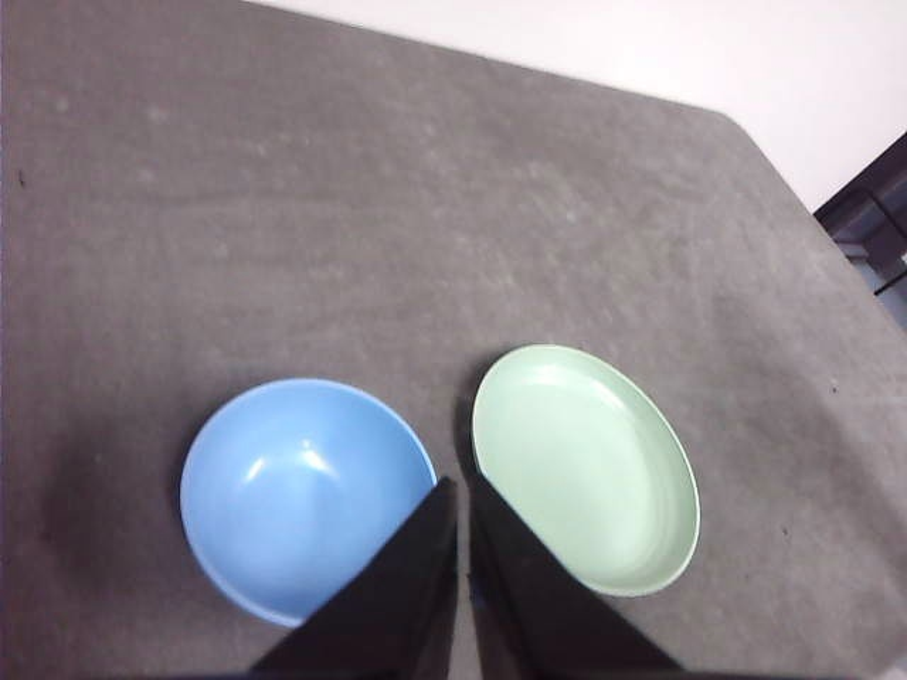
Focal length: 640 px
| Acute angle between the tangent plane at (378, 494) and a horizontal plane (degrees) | 45 |
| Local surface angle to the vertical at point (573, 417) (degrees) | 87 |
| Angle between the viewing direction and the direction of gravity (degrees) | 45 |
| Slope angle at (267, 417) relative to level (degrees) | 65 |
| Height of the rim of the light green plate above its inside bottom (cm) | 2 |
